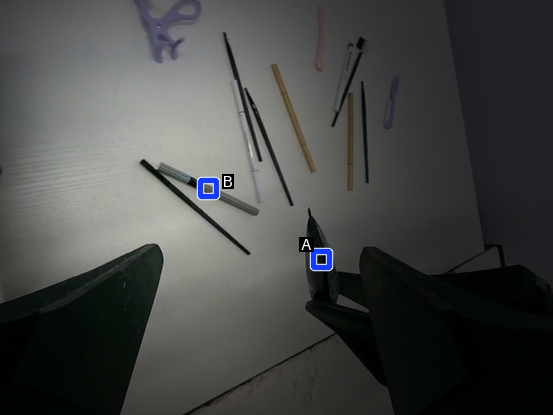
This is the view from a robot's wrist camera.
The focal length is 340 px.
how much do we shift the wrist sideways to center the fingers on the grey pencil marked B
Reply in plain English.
6.8 centimetres left, roughly.

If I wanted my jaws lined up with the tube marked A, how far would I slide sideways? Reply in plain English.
About 3.5 centimetres right, I think.

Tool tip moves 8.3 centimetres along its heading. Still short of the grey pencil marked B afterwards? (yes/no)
Yes

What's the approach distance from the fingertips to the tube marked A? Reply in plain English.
2.7 centimetres along the approach axis.

